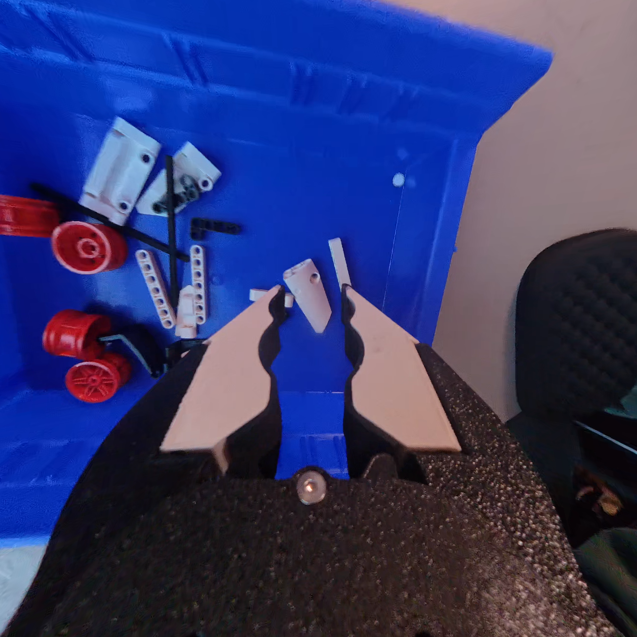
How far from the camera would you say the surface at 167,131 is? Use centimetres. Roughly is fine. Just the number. 17
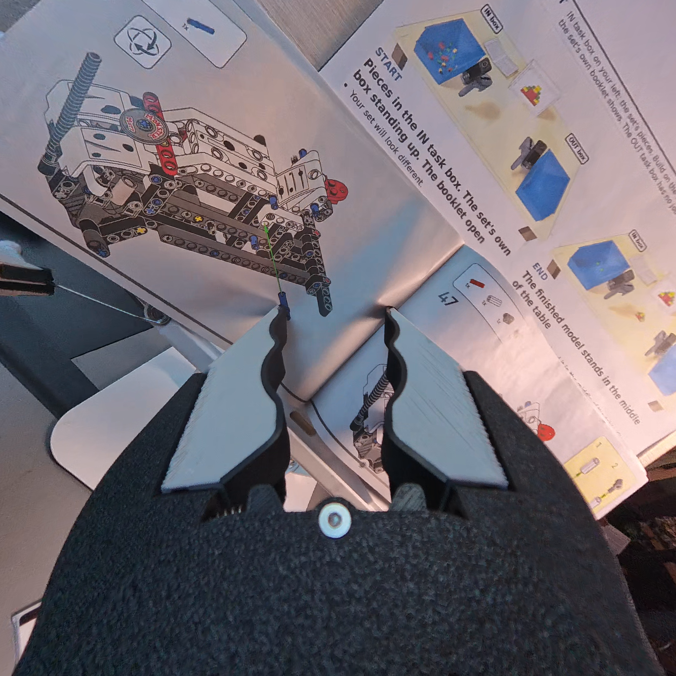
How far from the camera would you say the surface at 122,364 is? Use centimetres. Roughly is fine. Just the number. 27
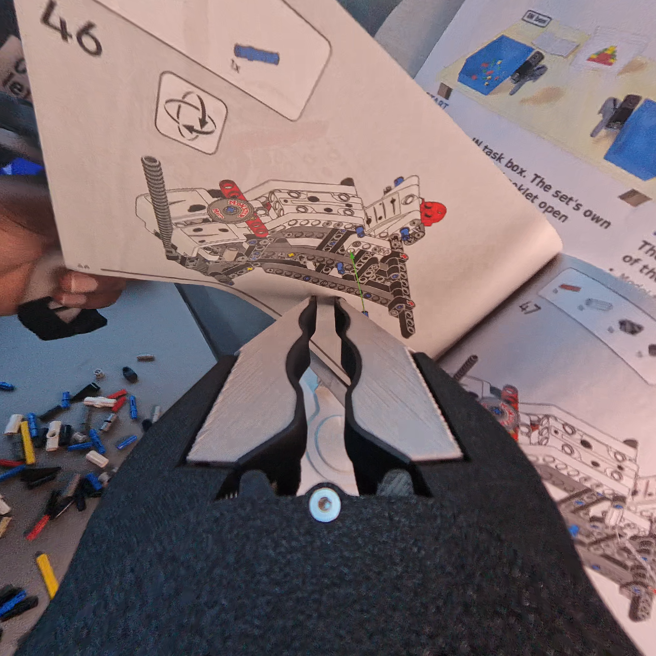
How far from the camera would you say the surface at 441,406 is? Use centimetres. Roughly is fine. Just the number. 8
